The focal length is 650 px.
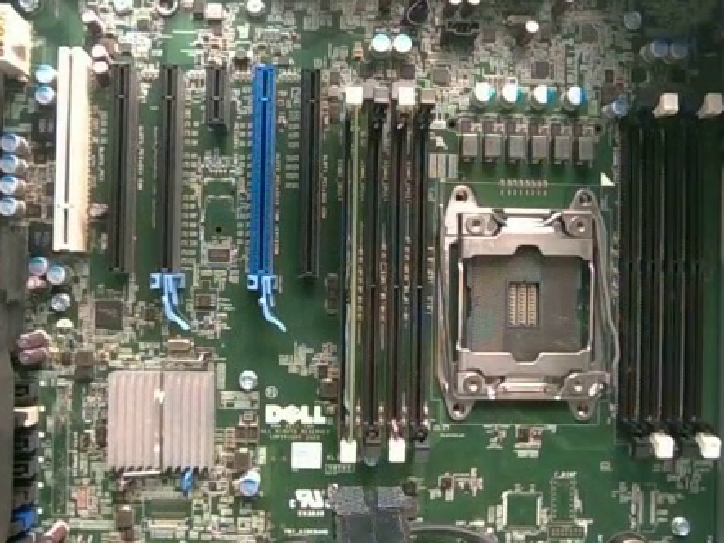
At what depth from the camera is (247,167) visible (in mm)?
286

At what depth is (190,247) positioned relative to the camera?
0.284 meters

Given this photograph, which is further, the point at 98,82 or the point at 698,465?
the point at 698,465

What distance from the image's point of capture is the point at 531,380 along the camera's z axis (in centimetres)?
29.0

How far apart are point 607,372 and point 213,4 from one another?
24.2 centimetres

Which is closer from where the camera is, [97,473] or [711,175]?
[97,473]

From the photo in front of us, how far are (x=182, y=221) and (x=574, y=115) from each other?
0.184 metres

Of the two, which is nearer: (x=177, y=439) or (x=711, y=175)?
(x=177, y=439)

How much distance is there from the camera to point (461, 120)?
0.292m

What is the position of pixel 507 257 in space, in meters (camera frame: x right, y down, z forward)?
(0.065, -0.006, 0.290)

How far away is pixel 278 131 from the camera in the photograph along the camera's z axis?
0.287 m

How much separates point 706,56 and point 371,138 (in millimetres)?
161

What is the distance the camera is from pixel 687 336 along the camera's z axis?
295 millimetres

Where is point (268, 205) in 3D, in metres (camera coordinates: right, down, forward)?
(-0.041, -0.029, 0.280)

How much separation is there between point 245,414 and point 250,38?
6.64 inches

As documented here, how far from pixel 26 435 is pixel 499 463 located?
20.9cm

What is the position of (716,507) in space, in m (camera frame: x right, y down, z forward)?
(0.163, 0.109, 0.300)

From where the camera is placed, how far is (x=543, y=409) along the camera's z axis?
0.966 ft

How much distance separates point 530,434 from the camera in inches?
11.57

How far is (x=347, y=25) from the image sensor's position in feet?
0.951

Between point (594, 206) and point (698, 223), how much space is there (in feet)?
0.159
